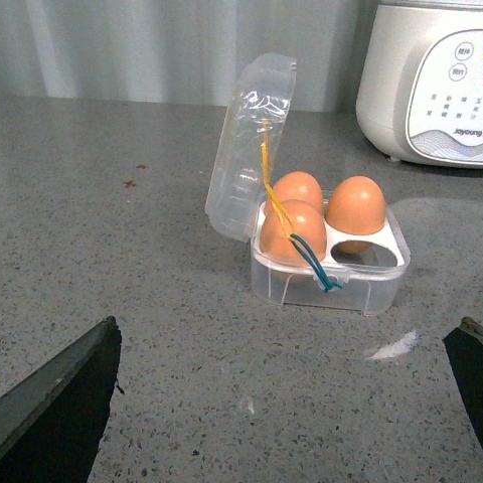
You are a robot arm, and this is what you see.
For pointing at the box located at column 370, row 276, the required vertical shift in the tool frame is down.
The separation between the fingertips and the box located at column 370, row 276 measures 151 mm.
